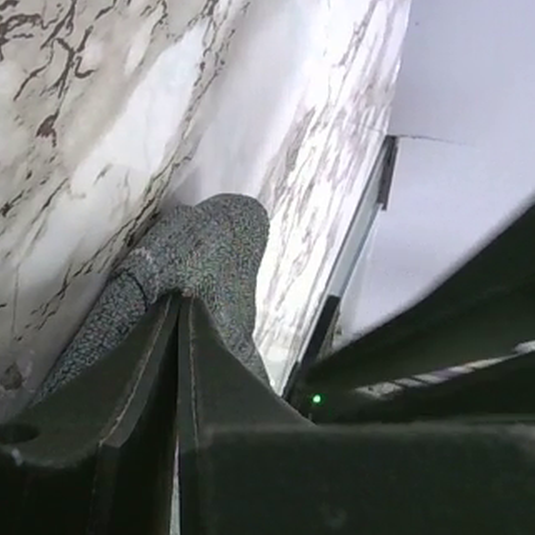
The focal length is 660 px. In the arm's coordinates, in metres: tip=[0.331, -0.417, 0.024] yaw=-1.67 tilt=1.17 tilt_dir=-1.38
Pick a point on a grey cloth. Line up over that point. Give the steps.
Grey cloth: pixel (204, 249)
Going straight down, the gripper lands at: (137, 300)
Error right in the picture ≈ 0.015 m
Error up in the picture ≈ 0.008 m
Picture right, in the arm's axes = (cos(yaw), sin(yaw)) = (cos(-1.67), sin(-1.67)) = (-0.099, -0.995)
Picture up, in the arm's axes = (-sin(yaw), cos(yaw)) = (0.995, -0.099)
Move = error right × picture right + error up × picture up = 0.015 × (-0.099, -0.995) + 0.008 × (0.995, -0.099) = (0.006, -0.016) m
Target = tip + move = (0.331, -0.417) + (0.006, -0.016) = (0.337, -0.433) m
Length of the move = √(0.006² + (-0.016)²) = 0.017 m
Lined up to begin with (within 0.02 m)? 0.017 < 0.02, so yes
